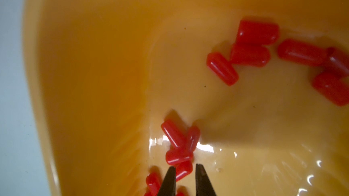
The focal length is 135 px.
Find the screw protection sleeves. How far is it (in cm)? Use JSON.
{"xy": [256, 34], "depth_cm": 8.1}
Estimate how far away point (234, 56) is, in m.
0.085
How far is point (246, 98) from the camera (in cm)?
9.7
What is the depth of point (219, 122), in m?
0.106
